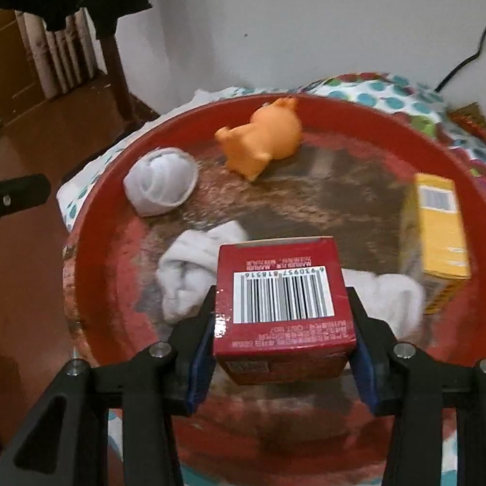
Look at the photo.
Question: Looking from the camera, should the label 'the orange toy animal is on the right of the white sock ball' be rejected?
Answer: no

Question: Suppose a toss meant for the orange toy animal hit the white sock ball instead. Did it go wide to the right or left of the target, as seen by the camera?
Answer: left

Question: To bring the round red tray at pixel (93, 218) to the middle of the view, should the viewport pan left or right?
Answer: left

